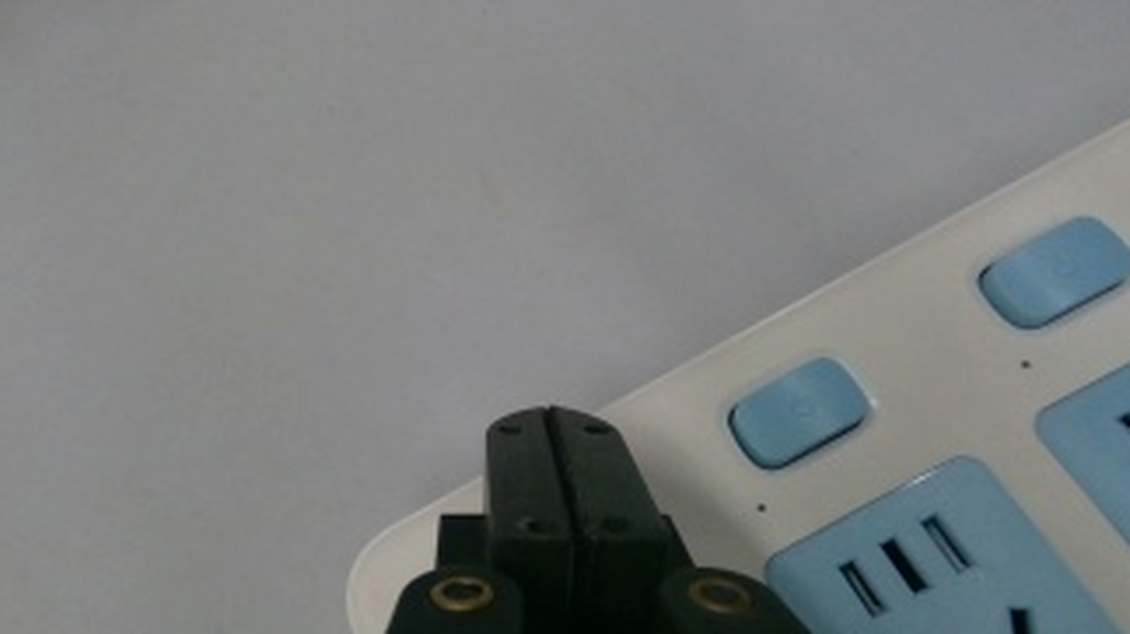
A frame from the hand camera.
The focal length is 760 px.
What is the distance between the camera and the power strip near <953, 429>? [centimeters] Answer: 10.5
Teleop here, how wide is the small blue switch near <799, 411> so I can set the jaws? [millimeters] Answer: 12
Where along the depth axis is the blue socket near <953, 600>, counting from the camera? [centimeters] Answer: 9.9
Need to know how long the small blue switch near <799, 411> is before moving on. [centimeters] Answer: 1.8
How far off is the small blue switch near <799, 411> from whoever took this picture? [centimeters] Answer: 11.0
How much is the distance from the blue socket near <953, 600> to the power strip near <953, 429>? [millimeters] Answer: 24
